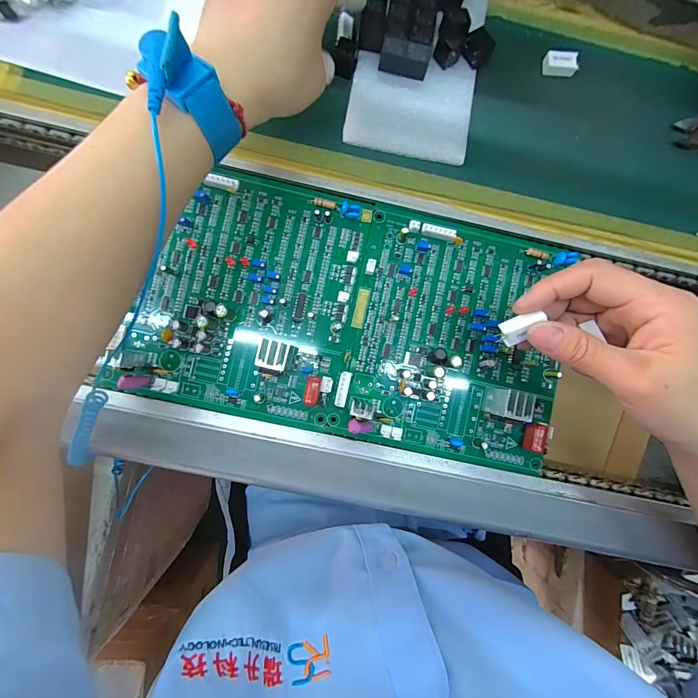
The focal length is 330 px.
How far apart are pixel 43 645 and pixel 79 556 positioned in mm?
469

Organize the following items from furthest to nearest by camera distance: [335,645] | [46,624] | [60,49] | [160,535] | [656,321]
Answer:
[160,535], [60,49], [335,645], [656,321], [46,624]

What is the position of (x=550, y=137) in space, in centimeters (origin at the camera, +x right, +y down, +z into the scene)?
(16.9, -17.7, 28.0)

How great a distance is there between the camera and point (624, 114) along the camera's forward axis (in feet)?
0.940

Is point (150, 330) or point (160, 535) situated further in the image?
point (160, 535)

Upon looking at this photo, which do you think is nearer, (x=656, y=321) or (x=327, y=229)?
(x=656, y=321)

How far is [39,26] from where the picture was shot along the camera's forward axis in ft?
0.845

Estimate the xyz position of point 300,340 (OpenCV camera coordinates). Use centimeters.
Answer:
(-3.9, -0.7, 26.6)

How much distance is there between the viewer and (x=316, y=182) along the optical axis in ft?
0.876

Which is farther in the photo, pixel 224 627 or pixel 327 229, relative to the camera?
pixel 327 229

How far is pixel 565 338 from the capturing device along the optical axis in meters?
0.185

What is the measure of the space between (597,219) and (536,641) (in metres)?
0.294

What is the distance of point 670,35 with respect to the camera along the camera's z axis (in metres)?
0.284

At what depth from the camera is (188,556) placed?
32.85 inches

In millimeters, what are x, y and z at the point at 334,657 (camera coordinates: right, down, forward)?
(-8, 167, 180)

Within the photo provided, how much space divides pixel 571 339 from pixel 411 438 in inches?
5.31

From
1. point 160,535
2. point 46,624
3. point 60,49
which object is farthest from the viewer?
point 160,535

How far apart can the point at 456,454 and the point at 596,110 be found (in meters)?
0.315

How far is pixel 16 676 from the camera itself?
11.0 centimetres

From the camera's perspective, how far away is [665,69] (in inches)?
11.48

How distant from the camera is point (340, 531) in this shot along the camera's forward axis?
0.249 m

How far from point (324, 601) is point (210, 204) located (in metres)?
0.292

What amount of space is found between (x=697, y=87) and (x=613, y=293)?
0.933ft
